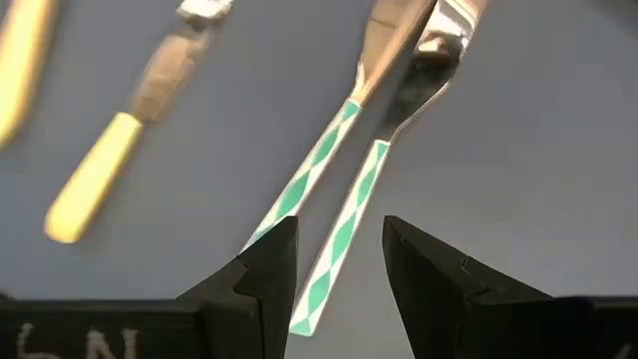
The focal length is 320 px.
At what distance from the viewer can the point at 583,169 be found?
0.402ft

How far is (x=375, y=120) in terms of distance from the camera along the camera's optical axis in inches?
5.41

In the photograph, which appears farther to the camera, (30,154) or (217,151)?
(30,154)

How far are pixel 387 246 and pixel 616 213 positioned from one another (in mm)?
98

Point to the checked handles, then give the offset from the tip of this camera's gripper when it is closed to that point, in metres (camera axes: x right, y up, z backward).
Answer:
(344,231), offset (0.003, -0.008, -0.050)

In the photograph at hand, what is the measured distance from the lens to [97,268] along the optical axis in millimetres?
225

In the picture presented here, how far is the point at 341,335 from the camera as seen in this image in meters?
0.18

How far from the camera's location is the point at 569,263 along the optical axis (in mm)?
136

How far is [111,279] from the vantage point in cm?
22.4

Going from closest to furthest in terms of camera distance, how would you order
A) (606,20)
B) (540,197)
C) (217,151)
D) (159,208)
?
(606,20) → (540,197) → (217,151) → (159,208)

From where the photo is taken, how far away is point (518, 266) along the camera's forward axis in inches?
5.61

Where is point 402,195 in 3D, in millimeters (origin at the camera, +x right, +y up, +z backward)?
(38, -8, -146)

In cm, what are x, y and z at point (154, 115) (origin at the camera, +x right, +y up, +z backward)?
(-8.5, 3.3, -16.7)

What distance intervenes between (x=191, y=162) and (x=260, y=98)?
0.05m

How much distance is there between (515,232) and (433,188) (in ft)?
0.13

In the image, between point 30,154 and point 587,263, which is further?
point 30,154

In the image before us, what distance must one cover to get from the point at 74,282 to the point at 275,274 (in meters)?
0.25

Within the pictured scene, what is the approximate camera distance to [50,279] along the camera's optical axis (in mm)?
246

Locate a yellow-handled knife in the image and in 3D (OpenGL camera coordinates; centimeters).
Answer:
(95, 189), at (-12.8, -0.7, -18.4)
